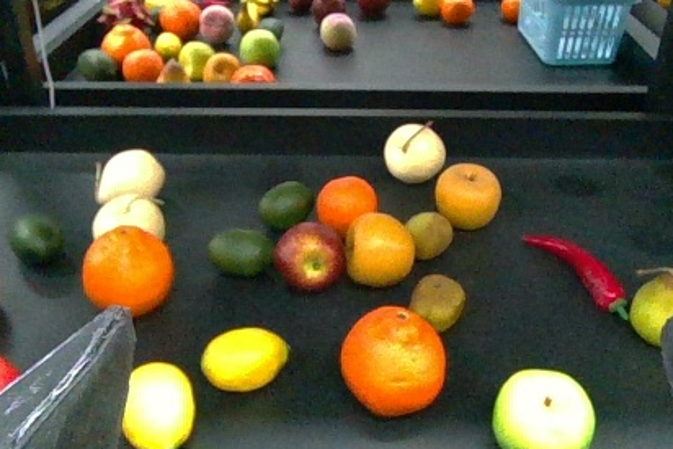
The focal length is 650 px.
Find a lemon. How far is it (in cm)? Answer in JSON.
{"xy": [244, 358], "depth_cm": 61.8}
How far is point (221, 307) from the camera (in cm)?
74.3
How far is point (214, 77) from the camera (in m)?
1.344
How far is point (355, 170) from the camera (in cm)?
103.1
